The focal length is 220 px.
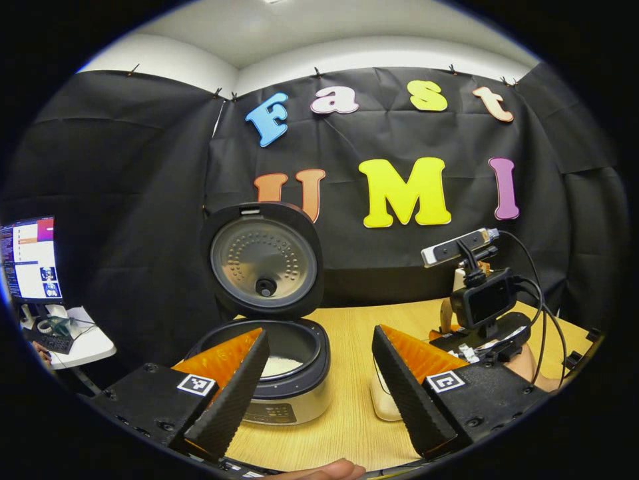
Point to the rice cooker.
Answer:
(291, 393)

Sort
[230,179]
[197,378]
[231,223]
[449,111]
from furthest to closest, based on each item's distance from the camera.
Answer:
[230,179], [449,111], [231,223], [197,378]

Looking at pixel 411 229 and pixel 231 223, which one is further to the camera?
pixel 411 229

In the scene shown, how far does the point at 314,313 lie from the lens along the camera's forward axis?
29.84 inches

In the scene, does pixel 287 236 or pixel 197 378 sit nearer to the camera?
pixel 197 378

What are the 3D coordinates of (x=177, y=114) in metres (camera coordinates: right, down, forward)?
(-0.736, -0.737, 0.712)

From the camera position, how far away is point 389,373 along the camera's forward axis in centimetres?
9.1

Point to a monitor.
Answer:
(31, 260)

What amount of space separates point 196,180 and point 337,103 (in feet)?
2.602

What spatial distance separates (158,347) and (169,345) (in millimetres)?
58

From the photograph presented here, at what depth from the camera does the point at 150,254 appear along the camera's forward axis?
0.689 meters

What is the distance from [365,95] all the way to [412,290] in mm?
988

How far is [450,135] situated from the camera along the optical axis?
63.2 centimetres

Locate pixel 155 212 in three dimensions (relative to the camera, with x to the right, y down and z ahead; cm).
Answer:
(-71.7, -13.9, 71.3)

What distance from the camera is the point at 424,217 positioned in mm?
703

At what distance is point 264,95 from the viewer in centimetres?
89.2

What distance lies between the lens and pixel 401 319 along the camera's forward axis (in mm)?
614

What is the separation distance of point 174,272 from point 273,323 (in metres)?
0.696

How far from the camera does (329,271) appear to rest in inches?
31.95
